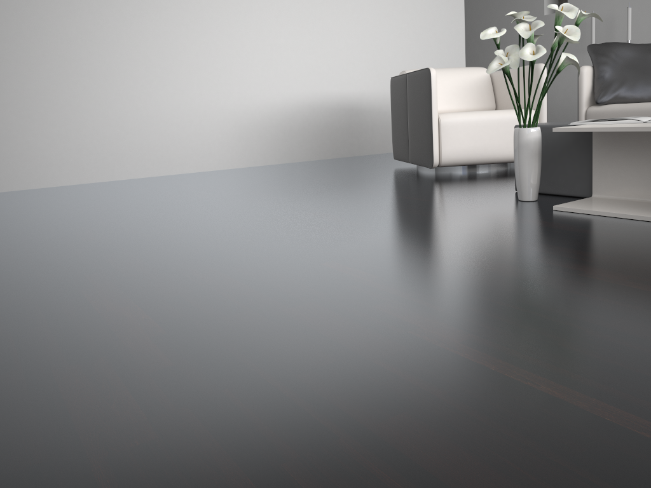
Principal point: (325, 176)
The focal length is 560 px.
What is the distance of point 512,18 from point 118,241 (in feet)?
21.4

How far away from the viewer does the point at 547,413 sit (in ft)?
2.42

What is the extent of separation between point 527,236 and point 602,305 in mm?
625

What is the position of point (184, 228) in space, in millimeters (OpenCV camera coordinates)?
(-543, 198, 2151)

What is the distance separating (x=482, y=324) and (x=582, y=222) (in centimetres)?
104

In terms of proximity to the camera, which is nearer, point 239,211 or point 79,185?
point 239,211

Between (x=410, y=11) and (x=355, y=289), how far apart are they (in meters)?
4.81

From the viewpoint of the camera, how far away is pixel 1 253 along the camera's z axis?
1863mm

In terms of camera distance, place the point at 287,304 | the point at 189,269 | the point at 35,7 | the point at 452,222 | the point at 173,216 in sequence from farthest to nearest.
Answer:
the point at 35,7 > the point at 173,216 > the point at 452,222 > the point at 189,269 > the point at 287,304

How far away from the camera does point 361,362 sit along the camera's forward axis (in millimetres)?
915

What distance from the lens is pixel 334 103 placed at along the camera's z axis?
520 centimetres

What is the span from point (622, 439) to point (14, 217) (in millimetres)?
2673

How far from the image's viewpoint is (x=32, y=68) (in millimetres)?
3809

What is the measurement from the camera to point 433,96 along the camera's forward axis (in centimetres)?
333

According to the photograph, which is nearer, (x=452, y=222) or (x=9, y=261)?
(x=9, y=261)

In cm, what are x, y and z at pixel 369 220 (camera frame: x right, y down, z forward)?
(17, 17, 213)

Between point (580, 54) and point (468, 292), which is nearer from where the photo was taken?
point (468, 292)

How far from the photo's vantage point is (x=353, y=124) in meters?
5.34

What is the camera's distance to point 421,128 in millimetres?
3524

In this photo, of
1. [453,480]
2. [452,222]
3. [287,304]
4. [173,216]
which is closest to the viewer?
[453,480]

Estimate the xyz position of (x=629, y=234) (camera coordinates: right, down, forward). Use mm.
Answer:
(921, 175, 1694)

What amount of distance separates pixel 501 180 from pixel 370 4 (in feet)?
9.39

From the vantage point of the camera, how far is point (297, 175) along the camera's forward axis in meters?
3.91
